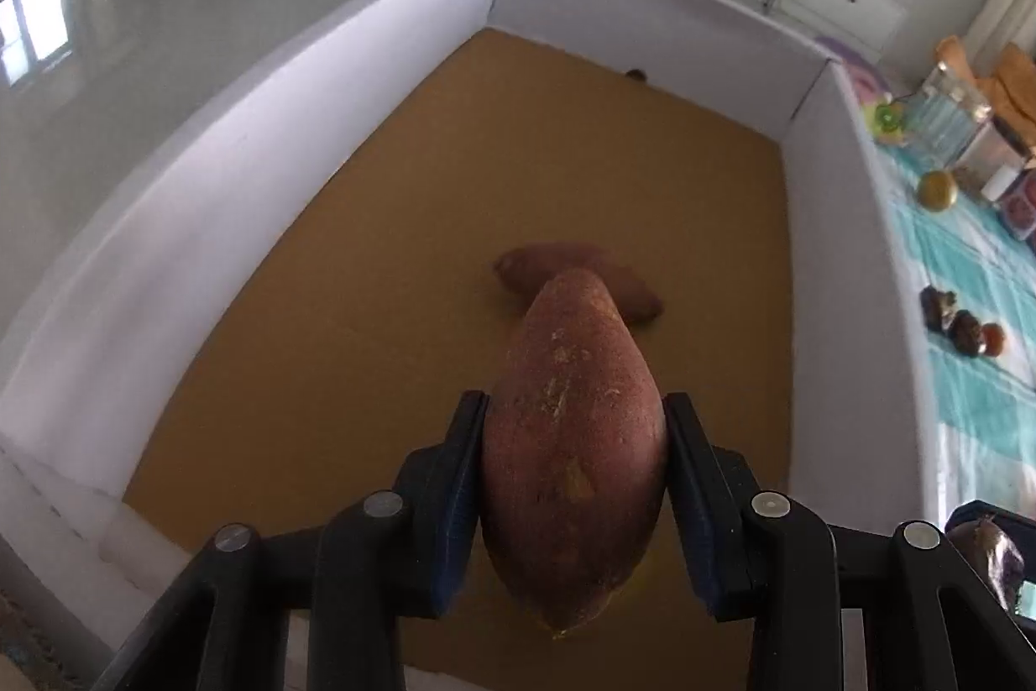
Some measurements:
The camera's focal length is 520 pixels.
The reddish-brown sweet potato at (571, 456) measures 1.3 in across.
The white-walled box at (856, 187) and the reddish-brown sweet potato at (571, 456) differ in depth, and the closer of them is the reddish-brown sweet potato.
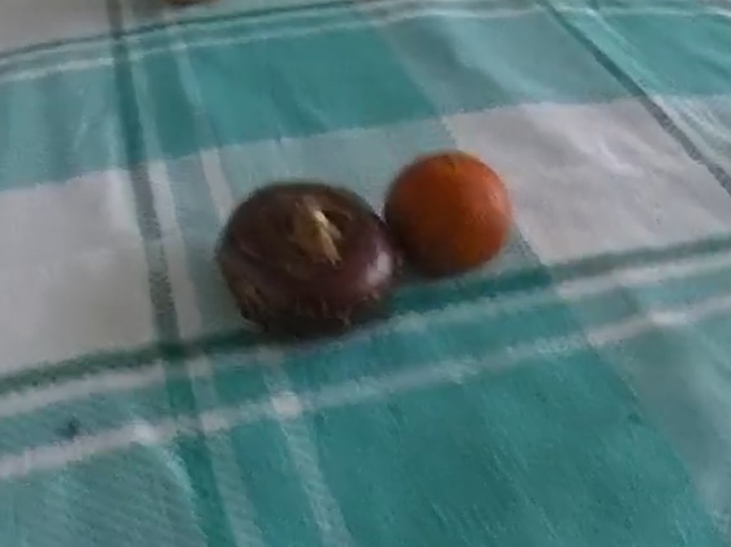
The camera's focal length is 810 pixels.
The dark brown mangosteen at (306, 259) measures 1.6 in across.
